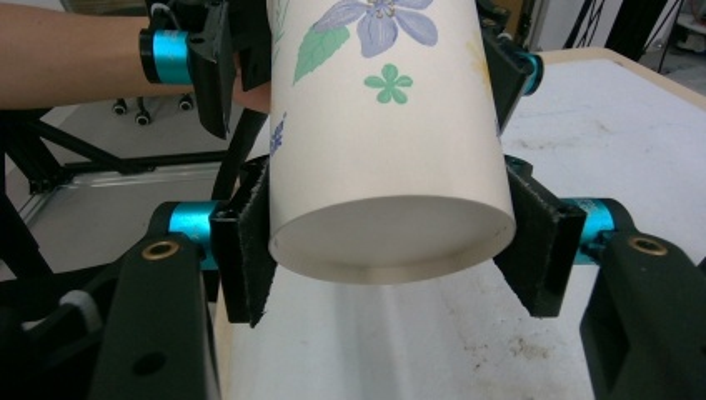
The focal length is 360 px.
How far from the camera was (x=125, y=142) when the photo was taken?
1.62 m

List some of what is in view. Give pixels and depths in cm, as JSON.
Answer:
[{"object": "cup", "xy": [383, 150], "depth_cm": 6.4}]

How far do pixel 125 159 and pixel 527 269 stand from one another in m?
1.68

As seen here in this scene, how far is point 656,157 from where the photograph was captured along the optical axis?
0.34 metres

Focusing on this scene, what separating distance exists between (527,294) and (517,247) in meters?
0.01

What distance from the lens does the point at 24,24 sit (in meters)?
0.24

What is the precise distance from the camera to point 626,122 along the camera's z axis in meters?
0.39

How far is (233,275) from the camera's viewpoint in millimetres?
79

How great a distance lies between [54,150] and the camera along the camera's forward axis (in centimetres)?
149.3

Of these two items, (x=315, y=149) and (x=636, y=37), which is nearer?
(x=315, y=149)

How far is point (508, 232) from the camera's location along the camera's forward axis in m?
0.08

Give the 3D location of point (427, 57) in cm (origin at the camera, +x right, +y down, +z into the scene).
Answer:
(1.4, -2.6, 6.7)

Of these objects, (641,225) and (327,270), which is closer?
(327,270)

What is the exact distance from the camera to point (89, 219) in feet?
4.14

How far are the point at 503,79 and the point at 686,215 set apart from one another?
27.3 centimetres

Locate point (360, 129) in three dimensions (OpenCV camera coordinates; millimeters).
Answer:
(1, -13, 65)

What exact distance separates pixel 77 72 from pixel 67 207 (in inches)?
54.28

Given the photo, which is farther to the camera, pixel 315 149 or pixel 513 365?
pixel 513 365
